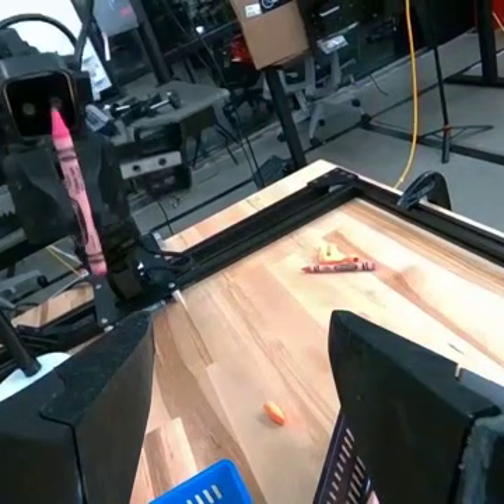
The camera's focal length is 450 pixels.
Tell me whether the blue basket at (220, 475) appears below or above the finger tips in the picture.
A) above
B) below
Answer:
B) below
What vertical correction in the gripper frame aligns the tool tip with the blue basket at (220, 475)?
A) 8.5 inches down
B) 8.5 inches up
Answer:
A) 8.5 inches down
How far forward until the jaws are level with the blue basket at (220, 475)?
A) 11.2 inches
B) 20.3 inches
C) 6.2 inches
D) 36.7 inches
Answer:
C) 6.2 inches
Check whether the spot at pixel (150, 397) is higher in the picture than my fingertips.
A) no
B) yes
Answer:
A) no
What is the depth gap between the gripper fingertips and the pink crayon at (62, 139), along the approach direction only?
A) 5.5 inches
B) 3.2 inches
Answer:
A) 5.5 inches
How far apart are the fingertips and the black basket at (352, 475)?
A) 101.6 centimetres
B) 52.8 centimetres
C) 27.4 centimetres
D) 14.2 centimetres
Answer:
C) 27.4 centimetres
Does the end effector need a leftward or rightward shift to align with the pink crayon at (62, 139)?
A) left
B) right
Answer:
A) left
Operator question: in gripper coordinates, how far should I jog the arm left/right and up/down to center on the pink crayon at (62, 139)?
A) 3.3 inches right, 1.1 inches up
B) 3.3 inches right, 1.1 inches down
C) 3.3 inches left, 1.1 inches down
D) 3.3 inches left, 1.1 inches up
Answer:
D) 3.3 inches left, 1.1 inches up
